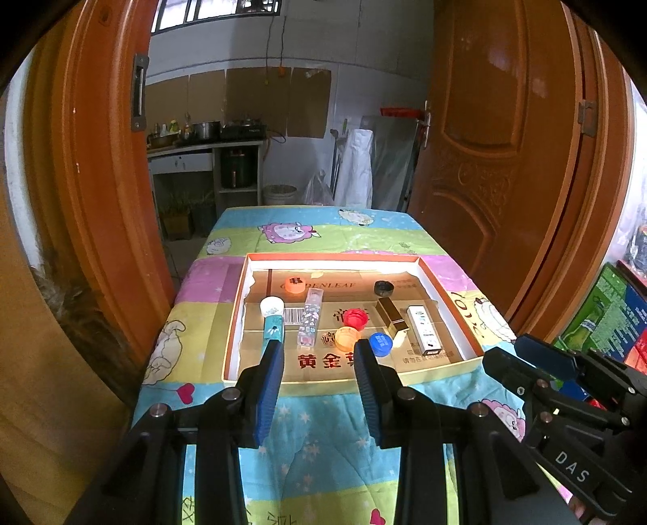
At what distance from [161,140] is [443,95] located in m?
1.807

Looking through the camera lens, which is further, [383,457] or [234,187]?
[234,187]

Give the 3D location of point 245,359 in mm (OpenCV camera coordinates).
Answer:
(-86, 88, 264)

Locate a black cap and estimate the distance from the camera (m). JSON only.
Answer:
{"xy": [383, 288], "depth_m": 0.368}

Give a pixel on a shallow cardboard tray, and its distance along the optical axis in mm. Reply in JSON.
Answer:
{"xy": [461, 319], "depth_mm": 304}

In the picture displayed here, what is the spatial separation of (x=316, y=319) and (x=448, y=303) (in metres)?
0.200

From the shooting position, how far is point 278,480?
0.530 feet

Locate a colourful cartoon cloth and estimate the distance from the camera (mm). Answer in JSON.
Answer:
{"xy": [324, 436], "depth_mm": 202}

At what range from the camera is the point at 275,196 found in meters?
1.838

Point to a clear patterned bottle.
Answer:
(310, 323)

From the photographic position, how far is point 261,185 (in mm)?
1710

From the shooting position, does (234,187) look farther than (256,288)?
Yes

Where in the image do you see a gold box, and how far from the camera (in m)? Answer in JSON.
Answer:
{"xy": [391, 317], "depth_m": 0.309}

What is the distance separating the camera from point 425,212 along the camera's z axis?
1088 mm

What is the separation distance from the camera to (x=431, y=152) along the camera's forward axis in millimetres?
963

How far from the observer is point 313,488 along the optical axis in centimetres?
16.0

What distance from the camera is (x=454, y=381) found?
0.254m

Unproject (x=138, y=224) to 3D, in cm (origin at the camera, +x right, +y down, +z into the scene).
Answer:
(-21.1, -6.7, 22.5)

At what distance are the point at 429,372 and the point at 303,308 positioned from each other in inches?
7.14

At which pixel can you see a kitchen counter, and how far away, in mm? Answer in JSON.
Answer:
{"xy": [202, 145], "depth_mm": 1354}

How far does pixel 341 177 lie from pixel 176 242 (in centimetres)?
134.3

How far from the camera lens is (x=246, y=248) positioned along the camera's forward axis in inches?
18.30

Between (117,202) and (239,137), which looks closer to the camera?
(117,202)
